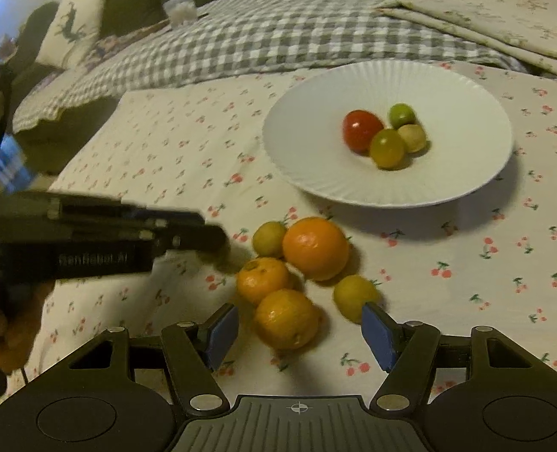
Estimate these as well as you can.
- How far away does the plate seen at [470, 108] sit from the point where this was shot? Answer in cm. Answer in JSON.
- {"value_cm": 23.5}
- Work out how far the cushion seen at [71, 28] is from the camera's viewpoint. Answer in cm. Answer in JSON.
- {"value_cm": 97.2}
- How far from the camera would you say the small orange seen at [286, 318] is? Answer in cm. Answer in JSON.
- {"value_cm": 16.8}
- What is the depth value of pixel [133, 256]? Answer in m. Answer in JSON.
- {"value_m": 0.132}
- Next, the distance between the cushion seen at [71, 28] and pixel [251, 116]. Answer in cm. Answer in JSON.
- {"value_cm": 130.2}
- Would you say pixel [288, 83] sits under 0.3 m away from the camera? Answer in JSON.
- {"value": false}
